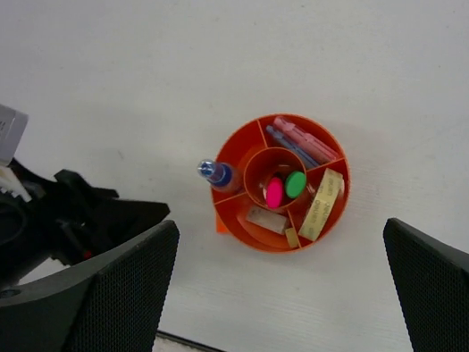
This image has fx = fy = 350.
Question: you're the gripper. is the green-capped marker seen at 296,182 less than 11 in from your fingertips?
Answer: yes

Question: How far should the hand move laterally to line up with the pink marker seen at 307,142? No need to be exact.
Answer: 1 in to the right

Question: Tell me how much farther the gripper must advance to line up with the pink marker seen at 307,142. No need to be exact.
Answer: 7 in

